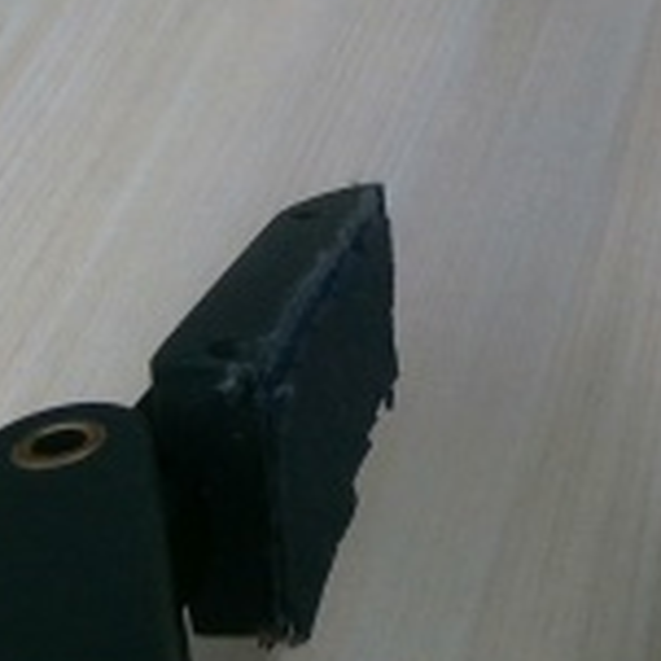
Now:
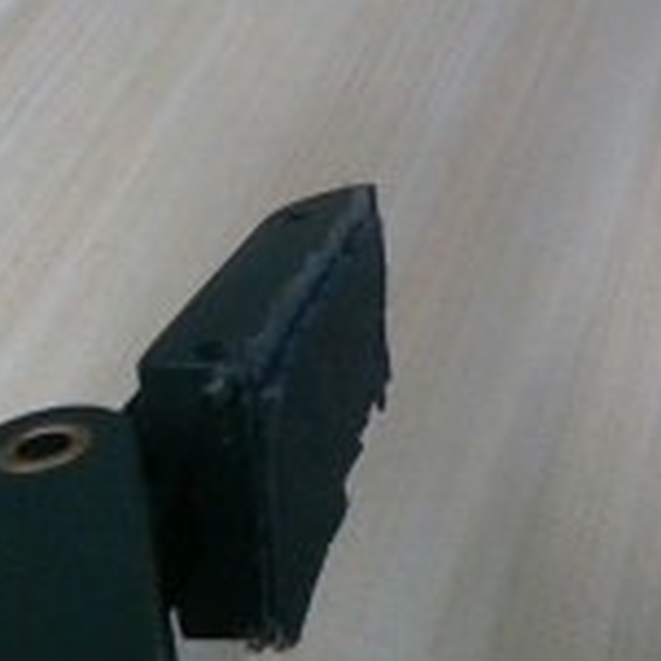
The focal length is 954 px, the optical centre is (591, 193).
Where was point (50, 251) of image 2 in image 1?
[15, 342]
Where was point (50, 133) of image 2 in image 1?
[14, 220]
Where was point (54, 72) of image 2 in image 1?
[18, 156]
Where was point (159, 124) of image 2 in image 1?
[120, 205]
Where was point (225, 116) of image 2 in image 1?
[184, 193]
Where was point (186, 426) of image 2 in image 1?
on the gripper
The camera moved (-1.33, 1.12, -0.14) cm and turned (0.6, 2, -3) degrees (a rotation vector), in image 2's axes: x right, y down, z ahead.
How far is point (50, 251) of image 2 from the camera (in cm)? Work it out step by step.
Same point in image 1: (15, 342)
Lens distortion: small
Corrected for the turn = (15, 342) rotated by (-0.6, -2, 3) degrees = (-40, 324)
Shift in x = -40 - 50 = -90 px
Pixels from centre = -40 - 591 = -631 px
Depth = (focal length · move right - pixels from centre · move ahead) / shift = (954 · (-1.33) - (-631) · (-0.14)) / (-90) = (-1268.82 - 88.34) / (-90) = -1357.16 / (-90) = 15.1 cm
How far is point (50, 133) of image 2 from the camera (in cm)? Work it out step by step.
Same point in image 1: (14, 220)
Lens distortion: small
Corrected for the turn = (14, 220) rotated by (-0.6, -2, 3) degrees = (-33, 199)
Shift in x = -33 - 50 = -83 px
Pixels from centre = -33 - 591 = -624 px
Depth = (focal length · move right - pixels from centre · move ahead) / shift = (954 · (-1.33) - (-624) · (-0.14)) / (-83) = (-1268.82 - 87.36) / (-83) = -1356.18 / (-83) = 16.3 cm
